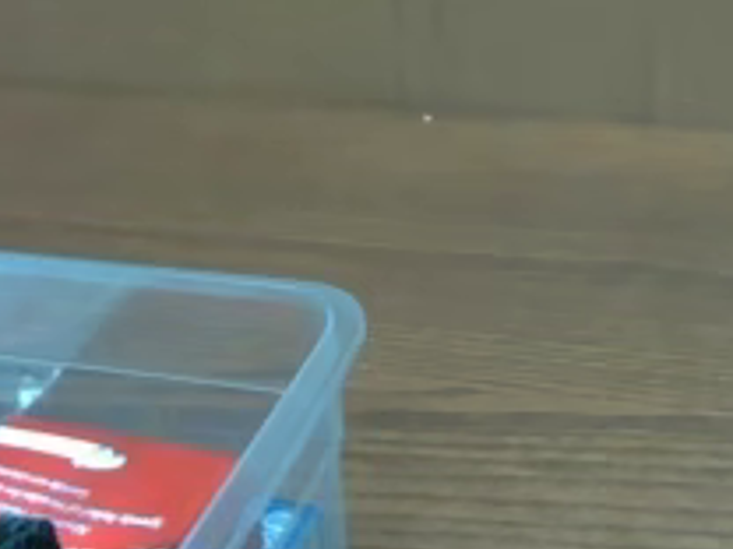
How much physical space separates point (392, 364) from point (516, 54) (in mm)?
254

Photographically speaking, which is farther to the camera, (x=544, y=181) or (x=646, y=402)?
(x=544, y=181)

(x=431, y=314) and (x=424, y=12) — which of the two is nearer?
(x=431, y=314)

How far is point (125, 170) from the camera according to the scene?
63.9cm

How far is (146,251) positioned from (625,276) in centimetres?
22.1

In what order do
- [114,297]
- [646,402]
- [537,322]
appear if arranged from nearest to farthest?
[114,297]
[646,402]
[537,322]

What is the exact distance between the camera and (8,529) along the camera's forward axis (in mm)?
99

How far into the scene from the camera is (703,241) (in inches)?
19.98

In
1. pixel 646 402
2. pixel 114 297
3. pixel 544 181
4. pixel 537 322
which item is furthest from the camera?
pixel 544 181

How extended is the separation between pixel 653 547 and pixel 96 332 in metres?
0.177

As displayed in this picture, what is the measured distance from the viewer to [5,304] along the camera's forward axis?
0.356 meters

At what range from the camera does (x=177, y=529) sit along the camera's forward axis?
0.941 feet

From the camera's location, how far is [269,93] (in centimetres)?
70.9

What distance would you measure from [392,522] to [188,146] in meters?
0.336

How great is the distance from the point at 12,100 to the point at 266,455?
0.546 meters

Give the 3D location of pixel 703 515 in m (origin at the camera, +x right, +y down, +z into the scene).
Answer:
(0.107, 0.077, 0.358)

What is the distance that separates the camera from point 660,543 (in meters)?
0.351

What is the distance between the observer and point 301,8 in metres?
0.674

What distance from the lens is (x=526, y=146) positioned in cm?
61.6

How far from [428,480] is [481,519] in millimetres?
26

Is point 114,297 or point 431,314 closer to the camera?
point 114,297

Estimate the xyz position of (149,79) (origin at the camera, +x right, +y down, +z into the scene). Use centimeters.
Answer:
(-12.9, -12.2, 73.5)

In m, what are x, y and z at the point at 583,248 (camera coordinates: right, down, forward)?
(0.099, -0.012, 0.514)
